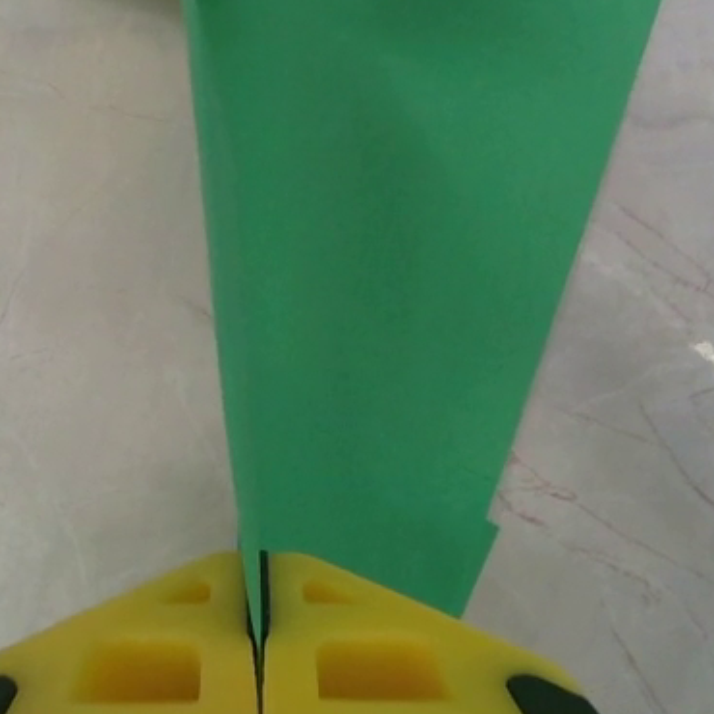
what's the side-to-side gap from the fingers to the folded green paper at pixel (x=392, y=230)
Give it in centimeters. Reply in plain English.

The lateral move that lines the hand up with the folded green paper at pixel (x=392, y=230) is 2 centimeters right.

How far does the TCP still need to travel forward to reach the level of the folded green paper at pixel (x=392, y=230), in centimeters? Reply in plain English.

Depth-wise, along the approach, the folded green paper at pixel (x=392, y=230) lies in front of the fingers by 5 centimeters.

